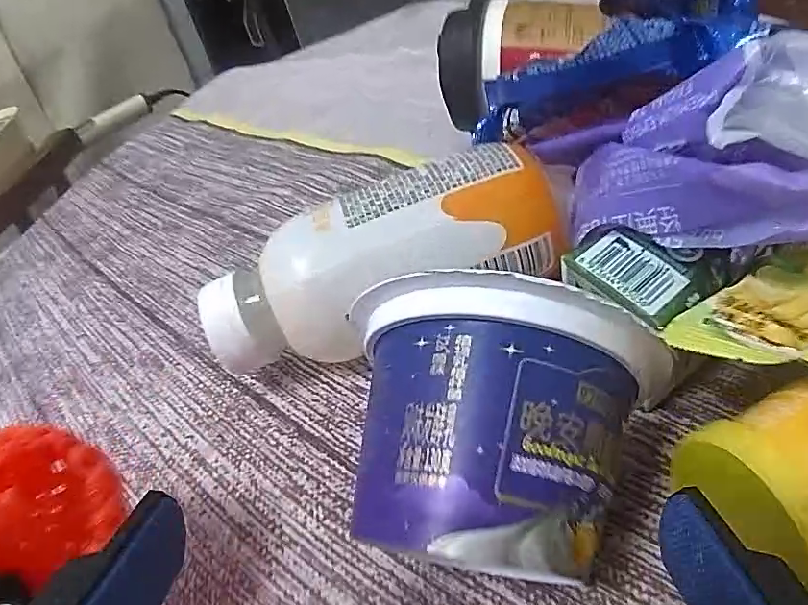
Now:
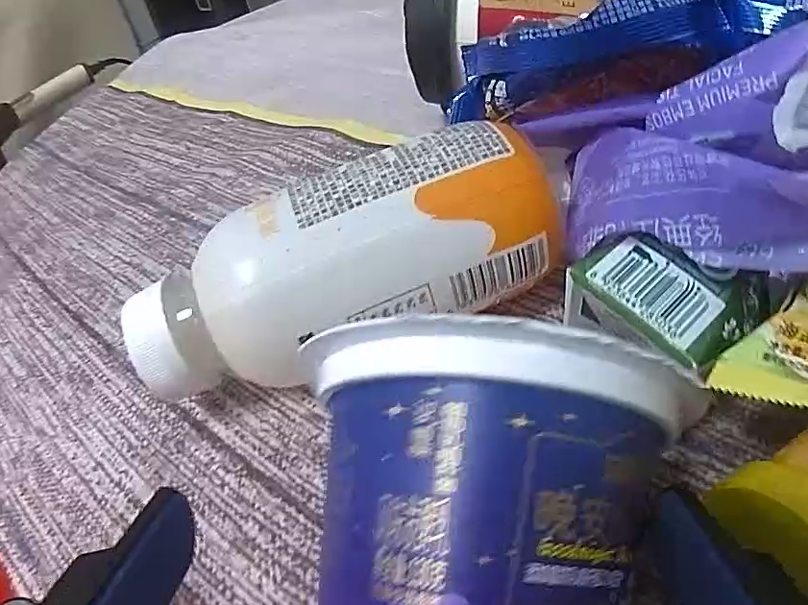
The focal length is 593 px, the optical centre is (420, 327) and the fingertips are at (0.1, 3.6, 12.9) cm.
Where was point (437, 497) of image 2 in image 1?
[447, 403]
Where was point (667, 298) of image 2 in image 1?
[640, 276]
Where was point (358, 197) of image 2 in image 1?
[396, 203]
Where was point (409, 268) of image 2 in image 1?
[438, 258]
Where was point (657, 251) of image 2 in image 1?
[634, 240]
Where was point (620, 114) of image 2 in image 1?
[606, 132]
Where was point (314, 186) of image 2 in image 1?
[360, 195]
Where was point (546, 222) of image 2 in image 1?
[551, 224]
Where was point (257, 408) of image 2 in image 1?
[309, 383]
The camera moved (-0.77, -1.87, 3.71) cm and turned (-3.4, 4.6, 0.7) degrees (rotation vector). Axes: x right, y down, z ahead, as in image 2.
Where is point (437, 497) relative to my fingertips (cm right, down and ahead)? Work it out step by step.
Match in image 1: (447, 403)
Lens distortion: small
Corrected for the turn = (447, 403) rotated by (3.4, -4.6, -0.7) degrees = (400, 367)
Shift in y = 367 - 497 = -130 px
Pixels from centre = 367 - 327 = 40 px
Depth = (focal length · move down - pixels from centre · move ahead) / shift = (593 · (-1.87) - 40 · 3.71) / (-130) = (-1108.91 - 148.4) / (-130) = -1257.31 / (-130) = 9.7 cm
Right of the camera = (x - centre x) · depth / focal length = (437 - 420) · 9.7 / 593 = 0.3 cm
Down from the camera = (y - centre y) · depth / focal length = (497 - 327) · 9.7 / 593 = 2.8 cm
Offset = (right, down, depth) - fingertips = (0.3, 2.8, 9.7) - (0.1, 3.6, 12.9) = (0.2, -0.8, -3.2) cm
Would the fingertips close on that exact spot? maybe
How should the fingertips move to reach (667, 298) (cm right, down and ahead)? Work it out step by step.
Match in image 1: (640, 276)
Lens distortion: small
Corrected for the turn = (640, 276) rotated by (3.4, -4.6, -0.7) degrees = (588, 240)
Shift in x = 588 - 667 = -79 px
Pixels from centre = 588 - 420 = 168 px
Depth = (focal length · move right - pixels from centre · move ahead) / shift = (593 · (-0.77) - 168 · 3.71) / (-79) = (-456.61 - 623.28) / (-79) = -1079.89 / (-79) = 13.7 cm
Right of the camera ≈ 6.1 cm
Down from the camera ≈ -0.7 cm
Offset = (right, down, depth) - fingertips = (6.1, -0.7, 13.7) - (0.1, 3.6, 12.9) = (6.0, -4.3, 0.8) cm
Would the fingertips close on that exact spot? no
